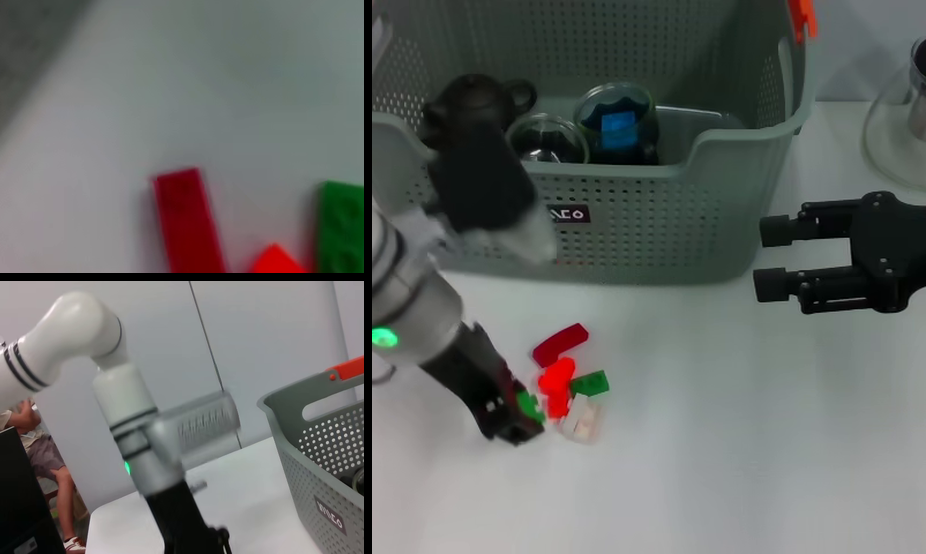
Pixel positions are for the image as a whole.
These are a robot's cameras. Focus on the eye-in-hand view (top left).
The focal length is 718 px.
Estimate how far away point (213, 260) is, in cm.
20.3
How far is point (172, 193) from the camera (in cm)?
20.9
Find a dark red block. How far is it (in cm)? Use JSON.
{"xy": [193, 270], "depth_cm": 20.1}
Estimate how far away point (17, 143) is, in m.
0.217
